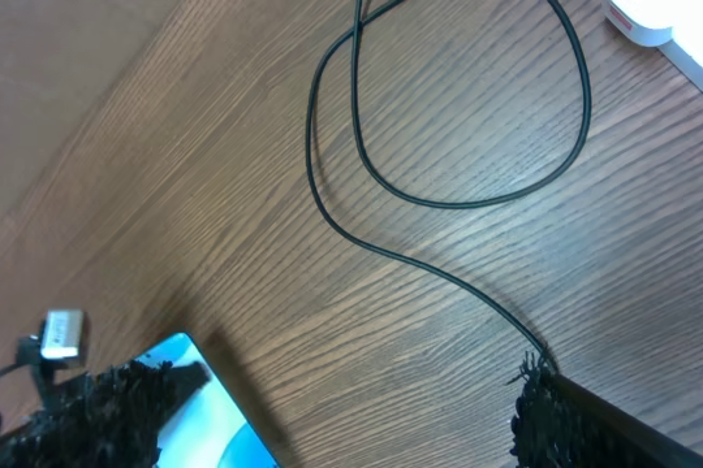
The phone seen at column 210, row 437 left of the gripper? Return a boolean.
True
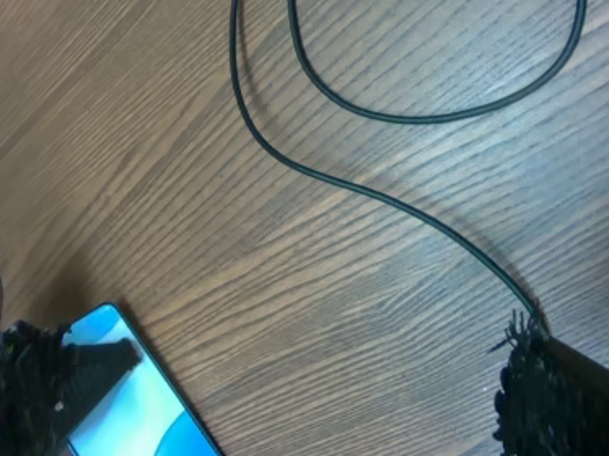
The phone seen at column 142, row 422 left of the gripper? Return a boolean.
True
